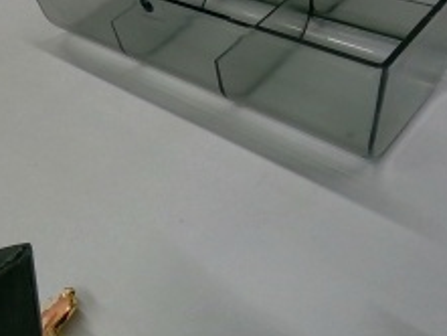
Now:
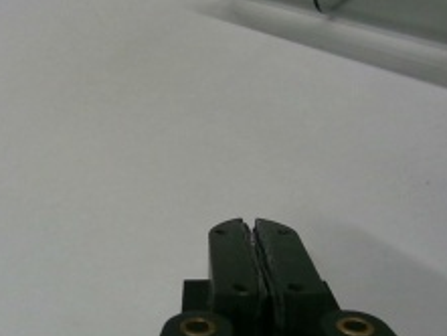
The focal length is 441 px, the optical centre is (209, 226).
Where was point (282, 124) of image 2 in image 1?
[76, 158]
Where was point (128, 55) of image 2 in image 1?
out of view
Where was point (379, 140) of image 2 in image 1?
[152, 179]
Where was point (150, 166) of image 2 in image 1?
out of view
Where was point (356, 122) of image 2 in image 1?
[139, 161]
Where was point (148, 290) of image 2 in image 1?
out of view
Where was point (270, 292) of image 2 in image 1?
on the gripper
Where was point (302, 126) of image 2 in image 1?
[93, 161]
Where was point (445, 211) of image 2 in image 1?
[189, 247]
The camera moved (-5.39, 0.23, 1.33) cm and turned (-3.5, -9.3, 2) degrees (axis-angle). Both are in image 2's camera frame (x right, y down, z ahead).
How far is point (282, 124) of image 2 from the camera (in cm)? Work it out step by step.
Match in image 1: (76, 158)
Lens distortion: small
Corrected for the turn = (76, 158) rotated by (3.5, 9.3, -2) degrees = (147, 136)
Shift in x = 147 - 282 = -135 px
Pixels from centre = 147 - 209 = -62 px
Depth = (focal length * move right - pixels from centre * move ahead) / shift = (441 * (-5.39) - (-62) * 1.33) / (-135) = (-2376.99 - (-82.46)) / (-135) = -2294.53 / (-135) = 17.0 cm
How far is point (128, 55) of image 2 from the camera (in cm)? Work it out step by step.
Match in image 1: out of view, so can't triangulate
Depth by eye: about 23.0 cm
